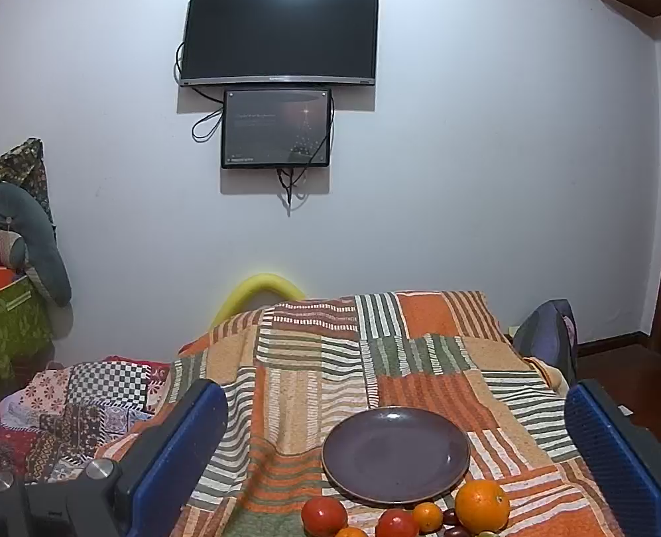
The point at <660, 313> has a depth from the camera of 5.8ft.
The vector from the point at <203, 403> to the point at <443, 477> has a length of 1.4ft.
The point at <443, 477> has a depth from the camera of 1.4ft.
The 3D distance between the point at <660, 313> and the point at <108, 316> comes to 9.3ft.
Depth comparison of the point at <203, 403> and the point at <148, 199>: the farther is the point at <148, 199>.
